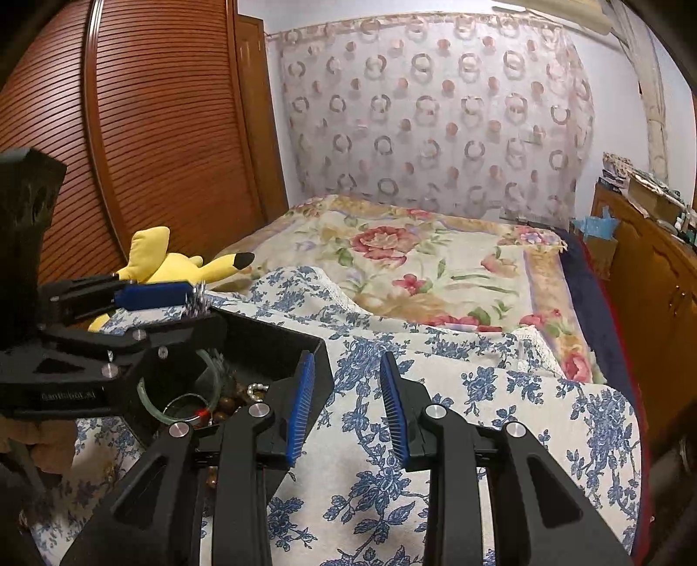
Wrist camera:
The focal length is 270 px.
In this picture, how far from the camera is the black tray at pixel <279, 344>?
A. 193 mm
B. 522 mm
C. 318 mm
A. 193 mm
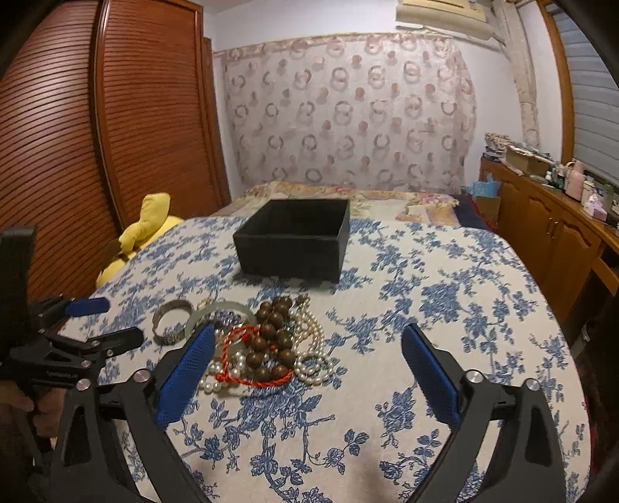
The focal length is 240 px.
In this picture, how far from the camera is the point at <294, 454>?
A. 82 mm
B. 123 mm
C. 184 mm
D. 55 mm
B. 123 mm
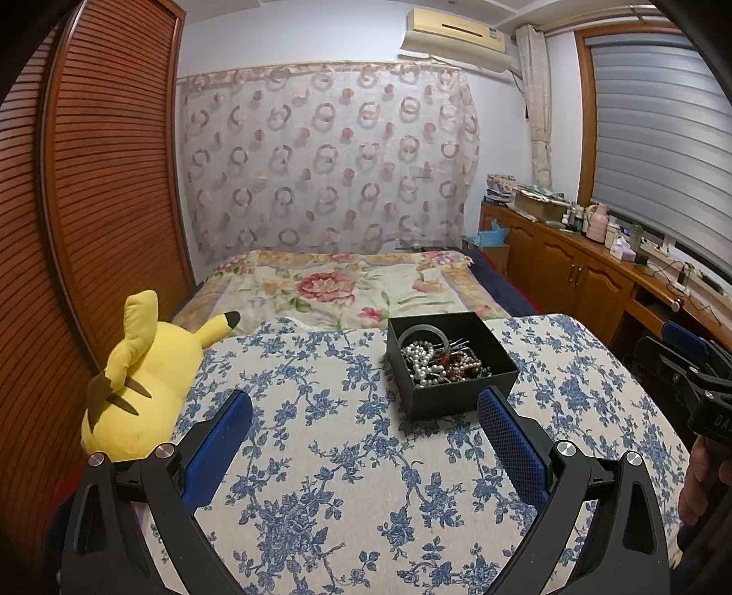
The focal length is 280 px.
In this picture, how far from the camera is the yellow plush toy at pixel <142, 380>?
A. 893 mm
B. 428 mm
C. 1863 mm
B. 428 mm
